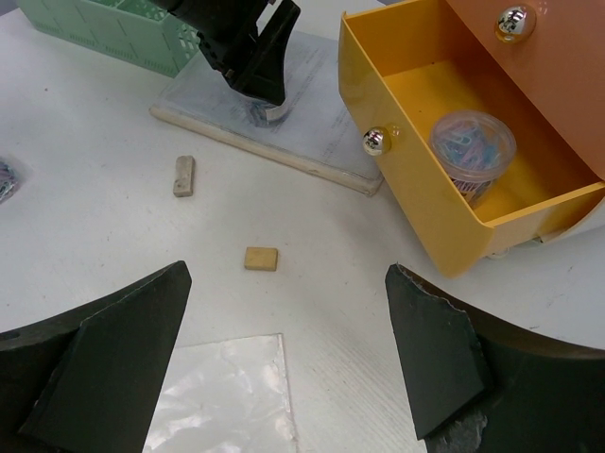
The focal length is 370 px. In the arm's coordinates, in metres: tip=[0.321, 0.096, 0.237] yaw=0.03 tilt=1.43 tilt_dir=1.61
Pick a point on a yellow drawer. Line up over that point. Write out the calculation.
Yellow drawer: pixel (414, 66)
Going straight down, the gripper lands at: (306, 372)
Gap right in the image ≈ 0.112 m
Gap up in the image ≈ 0.273 m
Image right, in the arm's axes = (cos(yaw), sin(yaw)) = (cos(0.03), sin(0.03)) = (1.000, 0.030)
Image up, in the arm's axes = (-sin(yaw), cos(yaw)) = (-0.030, 1.000)
Move = gap right * image right + gap up * image up = 0.112 * (1.000, 0.030) + 0.273 * (-0.030, 1.000) = (0.104, 0.276) m
New position = tip + move = (0.321, 0.096) + (0.104, 0.276) = (0.425, 0.372) m
Distance to move = sqrt(0.104^2 + 0.276^2) = 0.295 m
Lined up before moving (within 0.02 m)? 0.295 >= 0.02, so no
